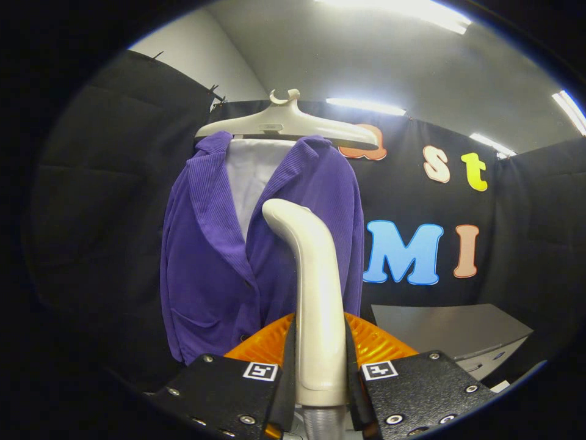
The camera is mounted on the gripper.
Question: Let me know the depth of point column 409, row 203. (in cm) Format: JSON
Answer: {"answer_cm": 77.2}

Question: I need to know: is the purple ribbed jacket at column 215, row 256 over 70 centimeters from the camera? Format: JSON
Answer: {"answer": false}

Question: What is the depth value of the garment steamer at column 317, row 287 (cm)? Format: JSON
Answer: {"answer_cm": 11.5}

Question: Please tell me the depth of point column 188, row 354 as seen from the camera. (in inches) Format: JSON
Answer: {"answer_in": 10.4}

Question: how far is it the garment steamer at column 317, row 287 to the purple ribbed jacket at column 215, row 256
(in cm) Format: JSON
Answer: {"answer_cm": 21.5}

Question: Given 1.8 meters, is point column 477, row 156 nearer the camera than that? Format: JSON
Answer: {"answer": true}

